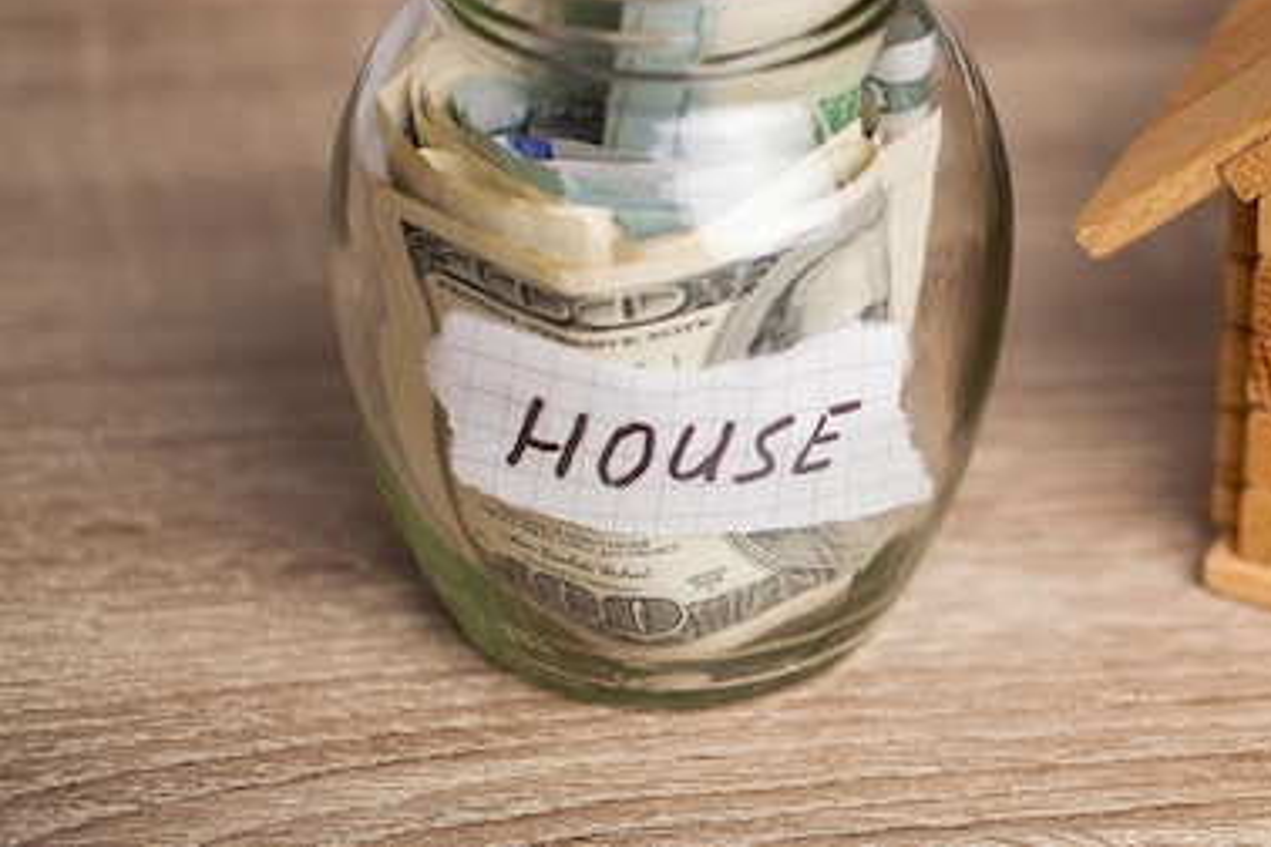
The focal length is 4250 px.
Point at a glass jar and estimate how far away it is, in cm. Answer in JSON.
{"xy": [660, 287], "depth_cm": 61.5}
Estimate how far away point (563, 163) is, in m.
0.618
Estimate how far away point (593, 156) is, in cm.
62.1
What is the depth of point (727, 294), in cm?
62.0
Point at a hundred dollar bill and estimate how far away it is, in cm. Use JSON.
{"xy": [667, 411], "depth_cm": 62.1}
